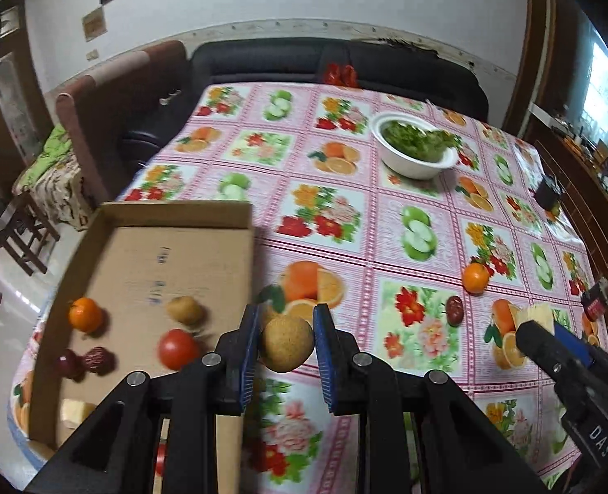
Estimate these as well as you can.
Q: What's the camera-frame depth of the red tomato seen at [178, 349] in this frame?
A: 0.163 metres
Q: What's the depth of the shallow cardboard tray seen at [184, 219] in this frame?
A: 0.266 metres
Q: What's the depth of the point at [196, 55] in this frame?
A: 1.126 metres
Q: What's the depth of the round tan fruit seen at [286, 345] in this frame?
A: 0.106 metres
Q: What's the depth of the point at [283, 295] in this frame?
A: 0.236 metres
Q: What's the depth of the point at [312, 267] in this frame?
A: 0.257 metres
